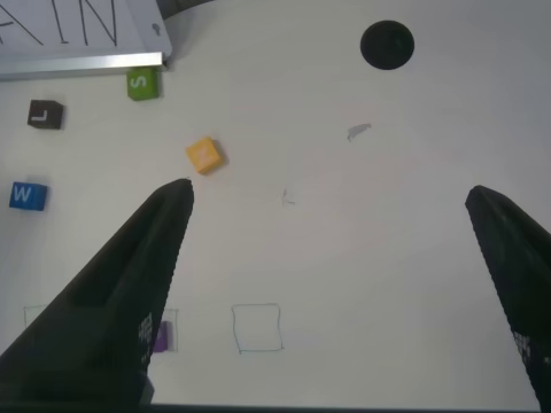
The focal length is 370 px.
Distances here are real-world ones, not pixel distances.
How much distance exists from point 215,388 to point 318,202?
0.220 meters

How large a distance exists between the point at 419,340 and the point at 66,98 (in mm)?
478

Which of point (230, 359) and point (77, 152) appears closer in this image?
point (230, 359)

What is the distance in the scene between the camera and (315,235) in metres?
0.390

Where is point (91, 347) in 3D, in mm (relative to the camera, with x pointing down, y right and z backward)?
(27, -35, -72)

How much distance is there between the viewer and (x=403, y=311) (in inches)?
14.44

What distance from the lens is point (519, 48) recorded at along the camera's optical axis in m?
0.385

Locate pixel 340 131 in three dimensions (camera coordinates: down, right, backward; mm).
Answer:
(-81, 71, -401)

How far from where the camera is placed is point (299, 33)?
42.2cm

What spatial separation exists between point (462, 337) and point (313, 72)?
319 millimetres

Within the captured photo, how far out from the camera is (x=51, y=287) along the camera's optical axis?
42.5 cm

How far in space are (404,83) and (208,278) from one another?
299 millimetres

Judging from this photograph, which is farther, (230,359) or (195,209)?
(195,209)

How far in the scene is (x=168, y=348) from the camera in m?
0.397

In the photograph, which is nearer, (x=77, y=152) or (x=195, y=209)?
(x=195, y=209)

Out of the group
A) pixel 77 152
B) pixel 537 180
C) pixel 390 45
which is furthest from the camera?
pixel 77 152

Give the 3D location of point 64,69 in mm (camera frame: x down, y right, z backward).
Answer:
(-157, -240, -442)

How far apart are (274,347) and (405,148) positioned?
248mm

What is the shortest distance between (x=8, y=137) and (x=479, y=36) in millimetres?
551

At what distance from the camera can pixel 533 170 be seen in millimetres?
367

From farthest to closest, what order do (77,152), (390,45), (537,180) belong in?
(77,152) > (390,45) > (537,180)

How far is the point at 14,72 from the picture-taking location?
0.452 metres

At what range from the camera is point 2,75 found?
1.491 feet
